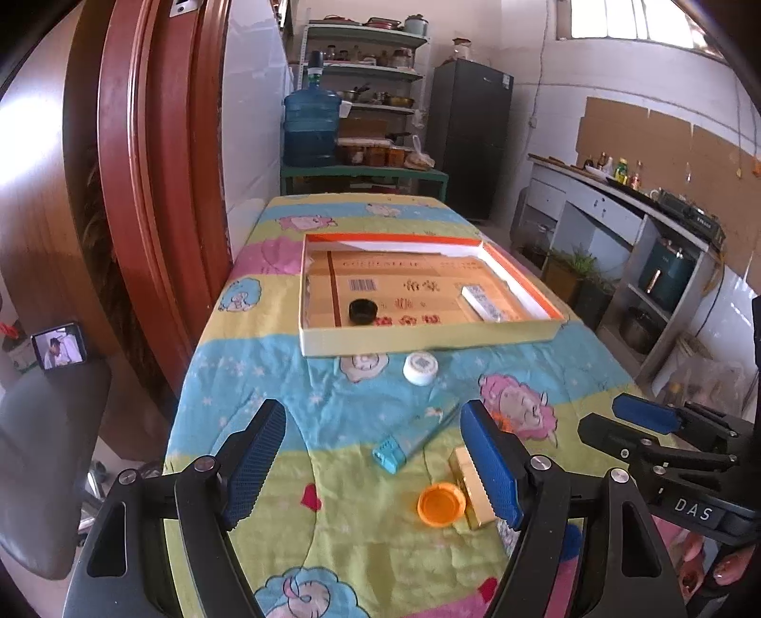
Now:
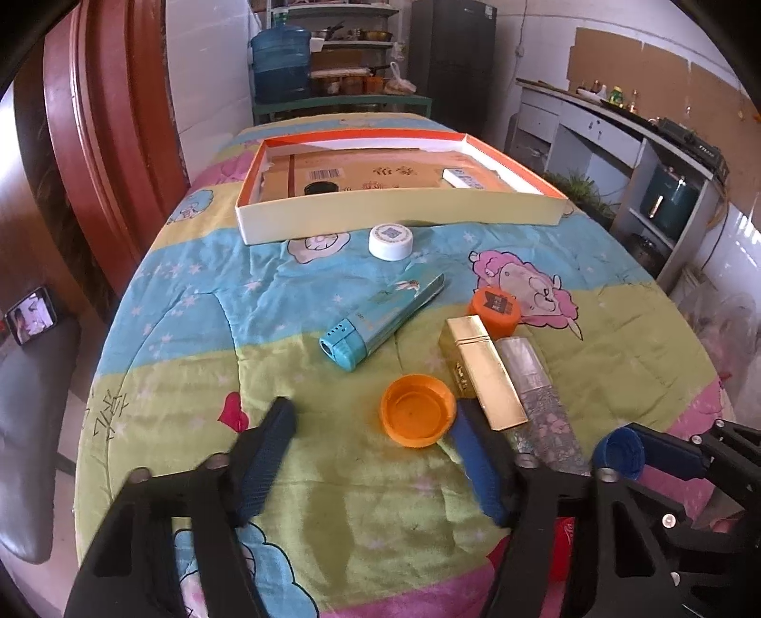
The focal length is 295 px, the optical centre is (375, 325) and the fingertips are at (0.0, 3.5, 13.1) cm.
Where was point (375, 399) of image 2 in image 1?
[412, 494]
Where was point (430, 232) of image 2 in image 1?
[450, 358]
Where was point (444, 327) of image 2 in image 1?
[454, 451]
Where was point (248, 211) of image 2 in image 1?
[309, 334]
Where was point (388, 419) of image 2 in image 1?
[421, 508]
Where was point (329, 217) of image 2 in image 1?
[373, 344]
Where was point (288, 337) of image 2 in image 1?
[349, 446]
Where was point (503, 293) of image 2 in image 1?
[501, 413]
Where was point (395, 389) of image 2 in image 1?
[429, 491]
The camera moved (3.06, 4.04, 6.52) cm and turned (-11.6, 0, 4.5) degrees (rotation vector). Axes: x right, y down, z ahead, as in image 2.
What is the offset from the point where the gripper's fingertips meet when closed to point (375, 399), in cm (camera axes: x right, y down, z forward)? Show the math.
Same point in image 1: (412, 494)
Lens distortion: too large to triangulate
Estimated depth ≈ 12.8 cm
Right of the camera = (x − centre x) × depth ÷ focal length = (375 − 375) × 12.8 ÷ 295 = 0.0 cm
Down from the camera = (y − centre y) × depth ÷ focal length = (399 − 325) × 12.8 ÷ 295 = 3.2 cm
Offset = (right, down, depth) − fingertips = (0.0, 3.2, 12.8) − (0.0, 3.5, 13.1) = (0.0, -0.3, -0.3) cm
Would closing now pinch that exact spot? yes
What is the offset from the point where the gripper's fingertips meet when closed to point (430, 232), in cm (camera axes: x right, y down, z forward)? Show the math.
Same point in image 1: (450, 358)
Lens distortion: too large to triangulate
Estimated depth ≈ 21.2 cm
Right of the camera ≈ 4.2 cm
Down from the camera ≈ -7.1 cm
Offset = (right, down, depth) − fingertips = (4.2, -7.1, 21.2) − (0.0, 3.5, 13.1) = (4.2, -10.6, 8.1) cm
Would closing now pinch that exact spot? no
